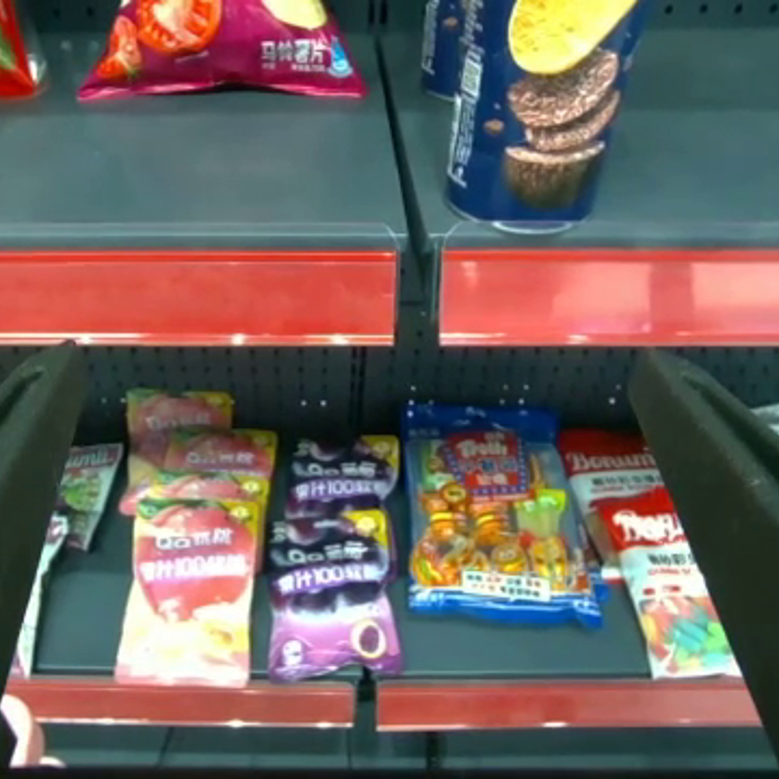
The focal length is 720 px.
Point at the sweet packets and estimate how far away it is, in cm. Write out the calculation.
Pixel: (332, 563)
Edge pixels: (271, 560), (392, 558)
Span in the image = sqrt((392 - 271)^2 + (560 - 558)^2) = 121 px
Actual span: about 10.7 cm
Depth = focal length * actual span / span in the image = 720 * 10.7 / 121 = 63.7 cm
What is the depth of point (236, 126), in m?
0.387
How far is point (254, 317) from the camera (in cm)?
30.2
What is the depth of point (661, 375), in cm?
11.4
